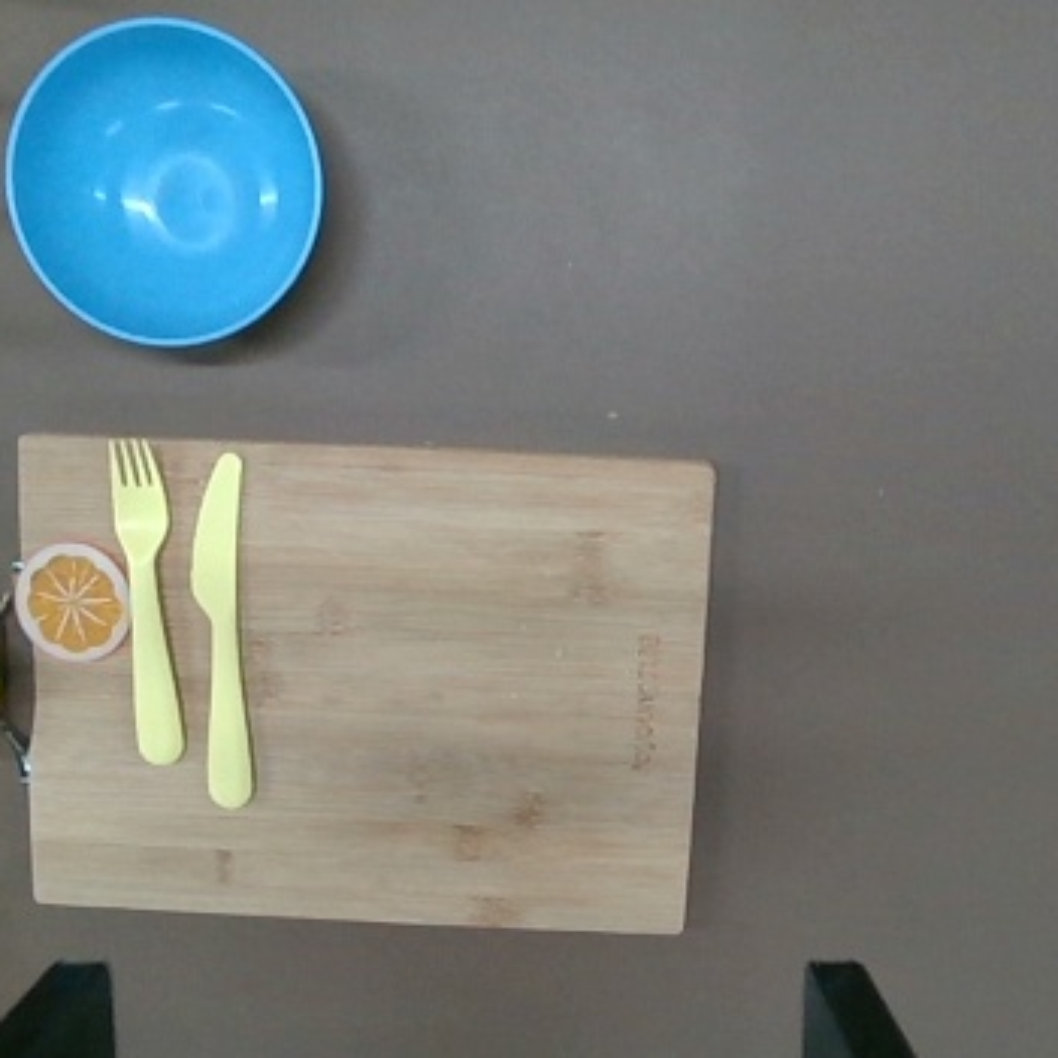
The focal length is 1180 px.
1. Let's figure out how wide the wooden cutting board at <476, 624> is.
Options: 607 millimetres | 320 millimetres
320 millimetres
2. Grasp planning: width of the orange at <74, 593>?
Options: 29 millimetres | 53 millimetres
53 millimetres
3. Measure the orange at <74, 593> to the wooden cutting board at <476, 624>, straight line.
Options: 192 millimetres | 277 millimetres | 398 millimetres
192 millimetres
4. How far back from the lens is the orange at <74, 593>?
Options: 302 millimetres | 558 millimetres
558 millimetres
